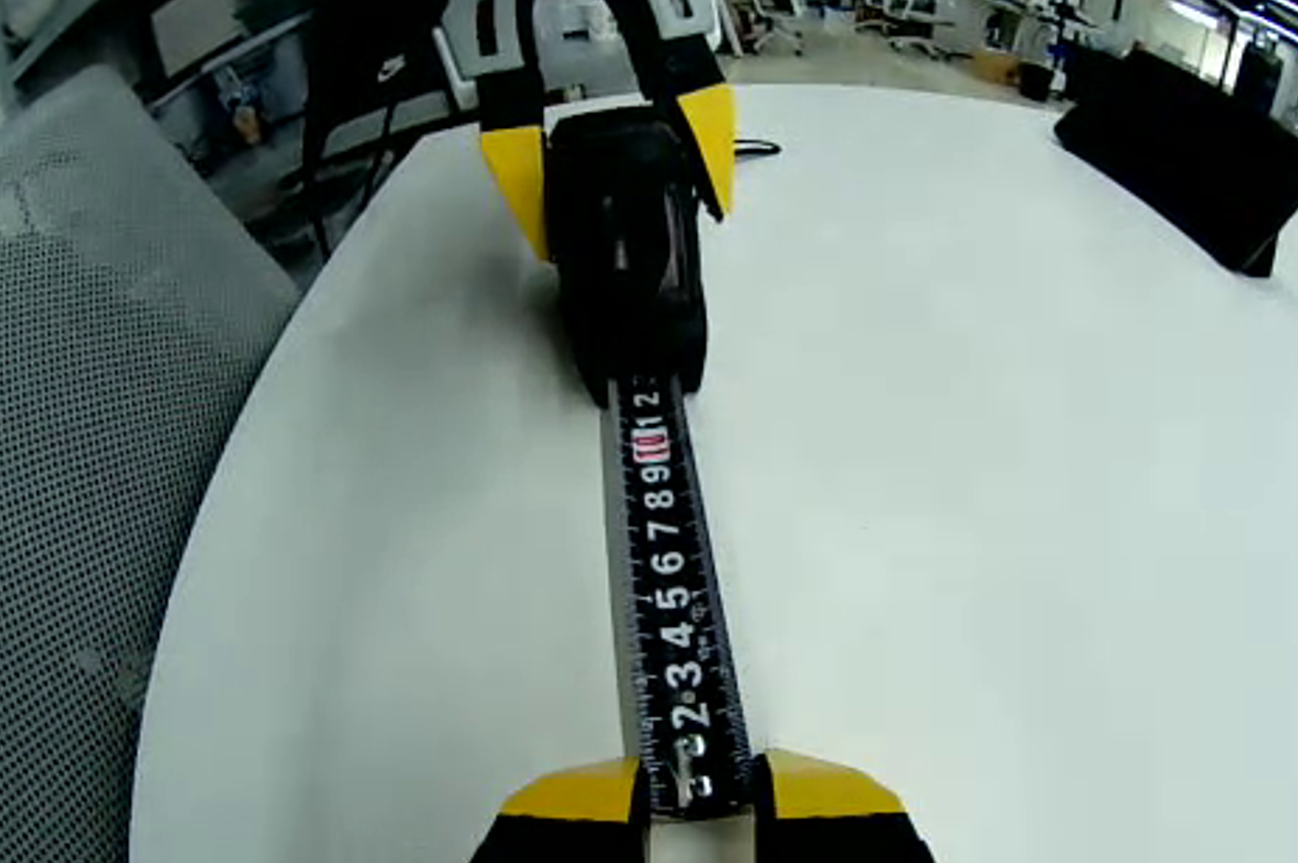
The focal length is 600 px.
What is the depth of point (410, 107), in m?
0.802
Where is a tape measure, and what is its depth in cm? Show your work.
Pixel: (677, 640)
Endpoints: (622, 605), (716, 588)
Size in pixels = √((716 − 622)² + (605 − 588)²) = 96 px
Physical size ≈ 2.3 cm
Depth = focal length × physical size ÷ size in pixels = 600 × 2.3 ÷ 96 = 14.4 cm
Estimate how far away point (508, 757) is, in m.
0.127
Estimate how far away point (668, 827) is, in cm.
11.8
